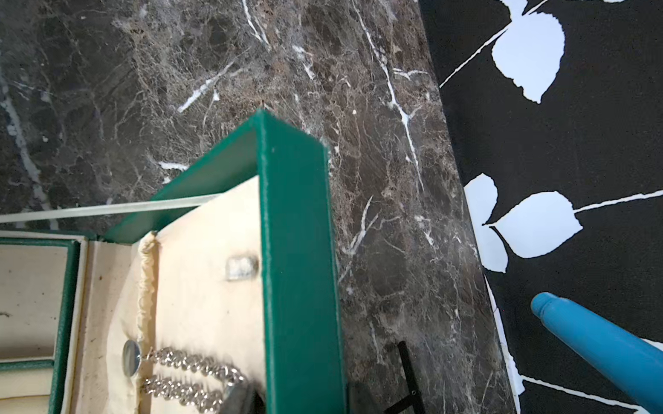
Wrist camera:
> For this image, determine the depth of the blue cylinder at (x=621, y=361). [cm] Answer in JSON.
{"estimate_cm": 19.8}
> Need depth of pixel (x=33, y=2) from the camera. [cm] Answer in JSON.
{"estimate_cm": 23.1}
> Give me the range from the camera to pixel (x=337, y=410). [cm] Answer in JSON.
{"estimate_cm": 7.5}
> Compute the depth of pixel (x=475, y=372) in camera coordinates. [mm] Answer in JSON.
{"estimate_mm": 373}
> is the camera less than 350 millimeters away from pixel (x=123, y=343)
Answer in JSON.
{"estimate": true}
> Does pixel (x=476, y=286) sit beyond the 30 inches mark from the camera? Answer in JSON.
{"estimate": false}
